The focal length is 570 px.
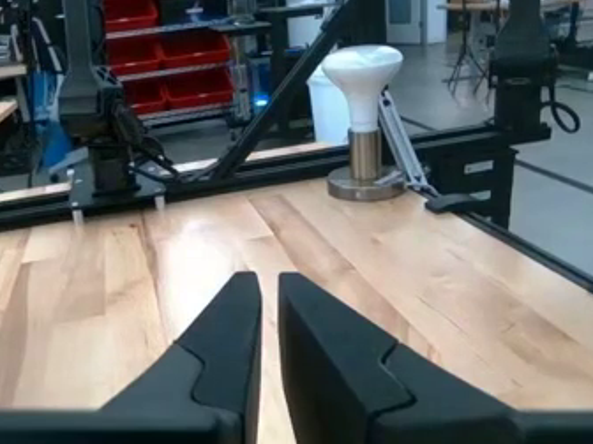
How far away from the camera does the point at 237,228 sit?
65.5 cm

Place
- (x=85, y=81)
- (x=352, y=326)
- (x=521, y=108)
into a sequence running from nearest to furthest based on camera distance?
(x=352, y=326), (x=85, y=81), (x=521, y=108)

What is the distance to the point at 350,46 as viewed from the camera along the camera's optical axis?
0.771 meters

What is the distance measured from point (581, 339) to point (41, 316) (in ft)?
1.410

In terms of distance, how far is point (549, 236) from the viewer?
261.6 cm

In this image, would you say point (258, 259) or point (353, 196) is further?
point (353, 196)

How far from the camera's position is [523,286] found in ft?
1.641

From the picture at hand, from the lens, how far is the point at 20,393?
39.0cm

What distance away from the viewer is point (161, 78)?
3.848 m

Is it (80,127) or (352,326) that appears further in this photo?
(80,127)

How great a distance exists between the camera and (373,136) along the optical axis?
719mm

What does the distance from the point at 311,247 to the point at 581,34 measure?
15.551ft

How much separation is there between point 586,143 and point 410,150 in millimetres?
3530

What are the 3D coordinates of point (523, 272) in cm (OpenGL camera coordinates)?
(19.3, -4.3, -52.3)

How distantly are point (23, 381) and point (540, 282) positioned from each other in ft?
1.379

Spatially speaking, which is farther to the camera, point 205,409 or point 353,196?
point 353,196

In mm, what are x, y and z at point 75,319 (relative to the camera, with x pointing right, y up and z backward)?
(-195, -87, -485)

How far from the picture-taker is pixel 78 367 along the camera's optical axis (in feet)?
1.369

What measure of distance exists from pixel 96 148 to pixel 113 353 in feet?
1.199

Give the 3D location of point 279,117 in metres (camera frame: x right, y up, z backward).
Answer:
(-0.025, 0.146, -0.796)

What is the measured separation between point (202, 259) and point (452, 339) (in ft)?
0.858

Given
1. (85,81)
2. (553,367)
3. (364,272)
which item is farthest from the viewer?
(85,81)

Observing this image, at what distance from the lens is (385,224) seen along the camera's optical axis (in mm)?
639
